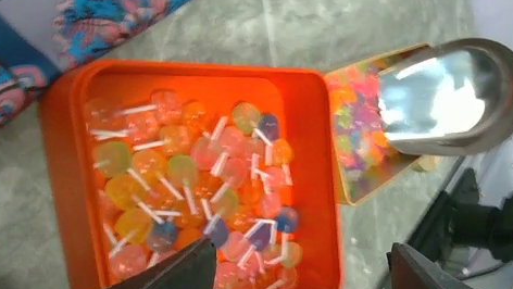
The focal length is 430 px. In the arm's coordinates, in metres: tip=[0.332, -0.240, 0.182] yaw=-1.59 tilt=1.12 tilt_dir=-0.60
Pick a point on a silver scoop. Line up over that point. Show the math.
Silver scoop: at (454, 99)
Where the gripper would land: (112, 221)
Offset right in the picture ≈ 0.295 m
Offset up in the picture ≈ 0.112 m
Picture right, in the arm's axes = (cos(yaw), sin(yaw)) = (cos(-1.59), sin(-1.59)) = (-0.019, -1.000)
Picture up, in the arm's axes = (-sin(yaw), cos(yaw)) = (1.000, -0.019)
Move = offset right · picture right + offset up · picture up = 0.295 · (-0.019, -1.000) + 0.112 · (1.000, -0.019) = (0.106, -0.297) m
Goal = tip + move = (0.332, -0.240) + (0.106, -0.297) = (0.438, -0.537) m
Distance to move = √(0.106² + (-0.297)²) = 0.315 m
Lined up before moving (within 0.02 m)? 0.315 ≥ 0.02, so no
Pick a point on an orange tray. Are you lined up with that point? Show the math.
Orange tray: at (288, 93)
Where the gripper would land: (112, 221)
Offset right in the picture ≈ 0.136 m
Offset up in the picture ≈ 0.099 m
Picture right, in the arm's axes = (cos(yaw), sin(yaw)) = (cos(-1.59), sin(-1.59)) = (-0.019, -1.000)
Picture up, in the arm's axes = (-sin(yaw), cos(yaw)) = (1.000, -0.019)
Move = offset right · picture right + offset up · picture up = 0.136 · (-0.019, -1.000) + 0.099 · (1.000, -0.019) = (0.096, -0.138) m
Goal = tip + move = (0.332, -0.240) + (0.096, -0.138) = (0.428, -0.378) m
Distance to move = √(0.096² + (-0.138)²) = 0.168 m
Lined up (within 0.02 m)? 0.168 ≥ 0.02, so no
